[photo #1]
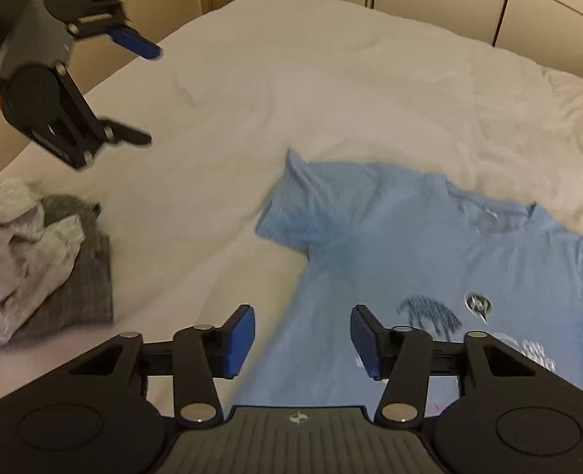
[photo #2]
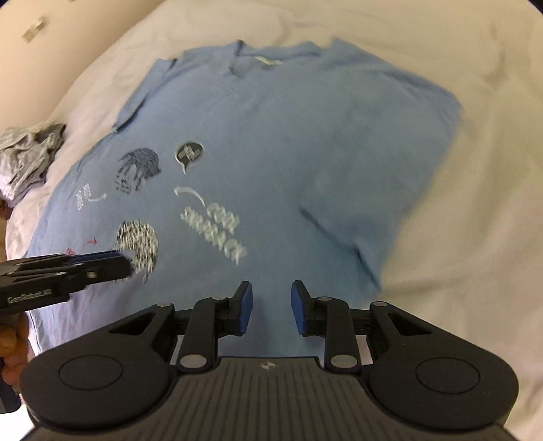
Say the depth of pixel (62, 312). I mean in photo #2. 20.6 cm
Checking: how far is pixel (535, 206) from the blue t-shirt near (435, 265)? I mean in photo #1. 22.7 cm
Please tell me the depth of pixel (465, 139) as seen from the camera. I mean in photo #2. 13.2 cm
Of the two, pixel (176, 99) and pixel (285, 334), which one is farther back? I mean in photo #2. Pixel (176, 99)
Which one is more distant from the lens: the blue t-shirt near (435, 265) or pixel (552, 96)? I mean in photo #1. Pixel (552, 96)
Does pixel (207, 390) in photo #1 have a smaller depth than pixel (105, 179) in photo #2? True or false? True
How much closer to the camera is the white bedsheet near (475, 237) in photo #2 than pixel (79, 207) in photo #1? 30.0 cm
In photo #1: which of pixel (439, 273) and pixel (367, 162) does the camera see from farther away Pixel (367, 162)
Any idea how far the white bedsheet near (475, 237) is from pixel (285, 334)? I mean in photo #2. 13.2 cm
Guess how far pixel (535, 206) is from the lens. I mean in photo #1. 43.1 cm
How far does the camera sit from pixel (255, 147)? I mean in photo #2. 19.6 cm
